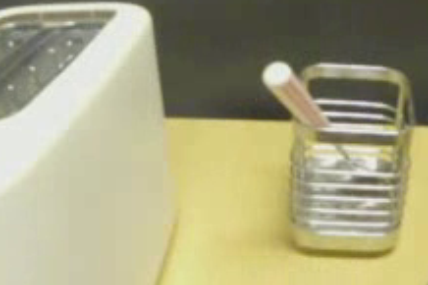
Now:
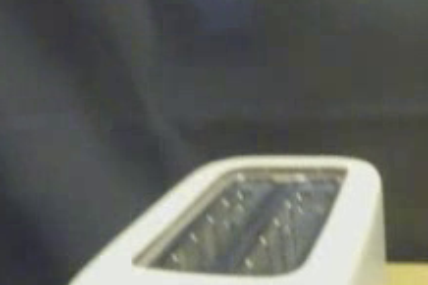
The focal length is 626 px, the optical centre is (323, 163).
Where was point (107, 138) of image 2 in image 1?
out of view
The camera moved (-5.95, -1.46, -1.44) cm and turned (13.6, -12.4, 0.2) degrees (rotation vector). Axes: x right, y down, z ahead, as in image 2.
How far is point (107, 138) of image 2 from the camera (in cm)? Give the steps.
Match in image 1: out of view, so can't triangulate
Estimated depth ≈ 63.5 cm
